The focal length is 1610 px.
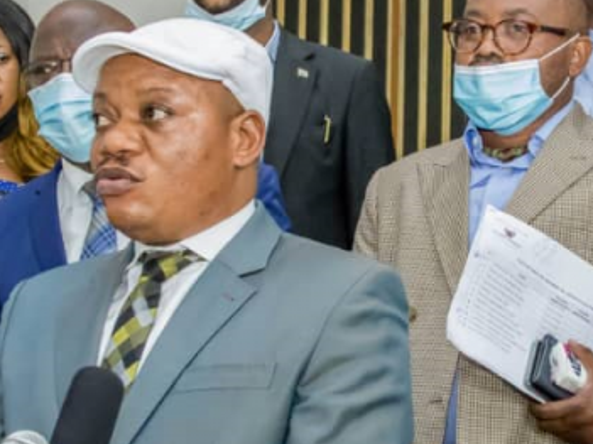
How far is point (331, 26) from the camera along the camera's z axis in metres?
6.82

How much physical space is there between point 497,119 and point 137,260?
91cm

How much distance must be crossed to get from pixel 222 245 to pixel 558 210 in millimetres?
783

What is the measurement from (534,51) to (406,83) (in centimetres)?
366

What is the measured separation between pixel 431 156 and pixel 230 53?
2.66ft

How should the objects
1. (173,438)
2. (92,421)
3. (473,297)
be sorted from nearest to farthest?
(92,421) → (173,438) → (473,297)

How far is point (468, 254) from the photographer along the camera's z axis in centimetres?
279

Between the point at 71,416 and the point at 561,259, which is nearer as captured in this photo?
the point at 71,416

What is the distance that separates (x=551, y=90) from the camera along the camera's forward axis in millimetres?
3010

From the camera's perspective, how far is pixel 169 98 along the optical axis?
2276 millimetres

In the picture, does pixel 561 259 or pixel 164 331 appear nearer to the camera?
pixel 164 331

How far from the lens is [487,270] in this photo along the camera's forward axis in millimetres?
2677

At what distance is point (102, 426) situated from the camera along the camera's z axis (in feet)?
5.43

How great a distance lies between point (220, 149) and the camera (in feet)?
7.52

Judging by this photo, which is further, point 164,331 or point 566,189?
point 566,189

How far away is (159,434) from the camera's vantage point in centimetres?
209

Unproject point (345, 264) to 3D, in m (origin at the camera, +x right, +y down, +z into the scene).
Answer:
(0.07, 0.06, 2.23)

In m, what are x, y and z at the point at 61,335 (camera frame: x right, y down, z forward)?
(-0.33, 0.16, 2.28)

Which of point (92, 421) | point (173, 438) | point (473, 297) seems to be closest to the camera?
point (92, 421)

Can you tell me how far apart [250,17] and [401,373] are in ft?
5.76

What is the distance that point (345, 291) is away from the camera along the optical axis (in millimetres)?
2165

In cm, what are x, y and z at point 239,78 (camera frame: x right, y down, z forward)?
(-8, -20, 232)

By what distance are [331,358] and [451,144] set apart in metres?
1.08
